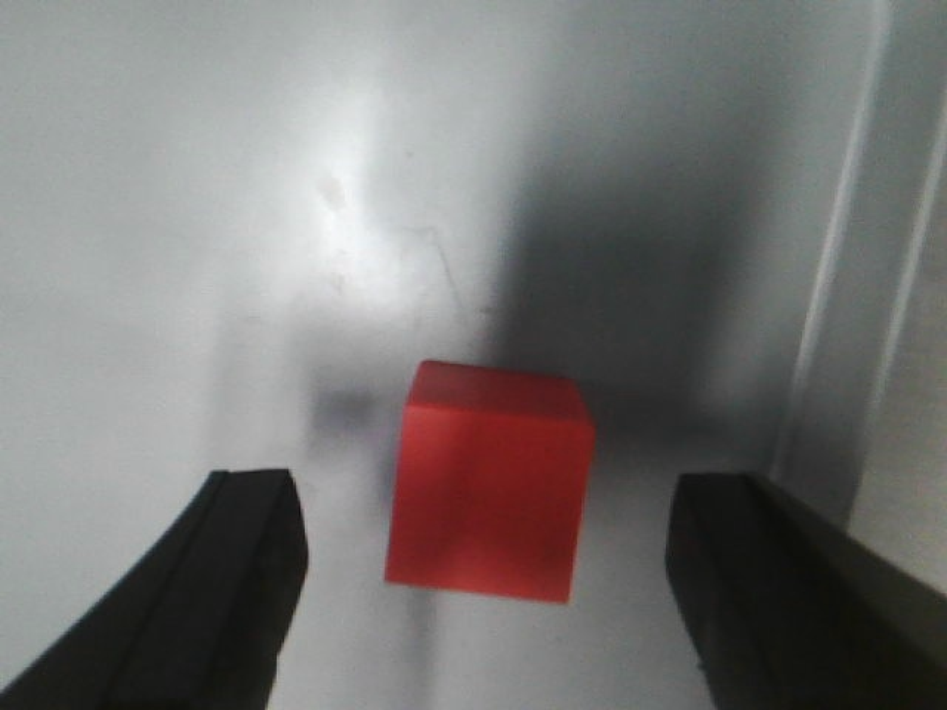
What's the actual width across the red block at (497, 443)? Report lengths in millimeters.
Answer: 34mm
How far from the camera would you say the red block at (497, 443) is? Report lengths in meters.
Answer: 0.133m
